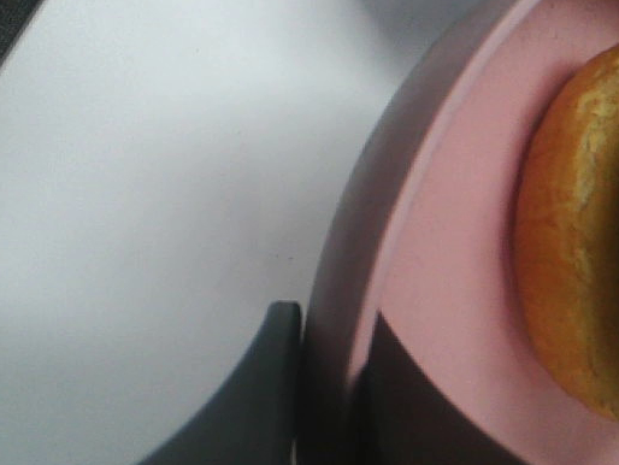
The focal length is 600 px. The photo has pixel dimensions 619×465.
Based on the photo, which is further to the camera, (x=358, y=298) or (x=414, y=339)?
(x=414, y=339)

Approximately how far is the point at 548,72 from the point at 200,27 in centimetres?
13.9

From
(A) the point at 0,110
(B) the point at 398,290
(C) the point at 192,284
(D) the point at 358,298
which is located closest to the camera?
(D) the point at 358,298

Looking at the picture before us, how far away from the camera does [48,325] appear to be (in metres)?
0.224

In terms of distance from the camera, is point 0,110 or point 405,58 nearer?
point 0,110

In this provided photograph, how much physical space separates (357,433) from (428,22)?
256 mm

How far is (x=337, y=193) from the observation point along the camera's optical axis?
286mm

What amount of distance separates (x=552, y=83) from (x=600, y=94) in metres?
0.015

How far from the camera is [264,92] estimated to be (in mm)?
255

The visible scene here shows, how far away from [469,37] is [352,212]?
0.037 meters

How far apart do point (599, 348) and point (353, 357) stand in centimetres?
7.7

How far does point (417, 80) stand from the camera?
0.109m

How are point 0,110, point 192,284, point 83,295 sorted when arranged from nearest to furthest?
1. point 0,110
2. point 83,295
3. point 192,284

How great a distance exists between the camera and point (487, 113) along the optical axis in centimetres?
14.6

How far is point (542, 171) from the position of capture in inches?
5.89

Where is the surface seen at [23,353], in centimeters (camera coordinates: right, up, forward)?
(-10.1, -4.2, 22.0)

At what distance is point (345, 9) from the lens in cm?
27.1

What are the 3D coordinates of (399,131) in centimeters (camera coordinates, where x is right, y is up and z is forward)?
(1.5, 1.7, 10.1)

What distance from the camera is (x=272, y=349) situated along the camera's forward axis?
9.7 cm

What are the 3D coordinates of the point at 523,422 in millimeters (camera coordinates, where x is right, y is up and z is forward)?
(57, -50, 165)

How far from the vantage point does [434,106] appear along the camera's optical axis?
3.77 inches

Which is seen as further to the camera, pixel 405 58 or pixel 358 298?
pixel 405 58
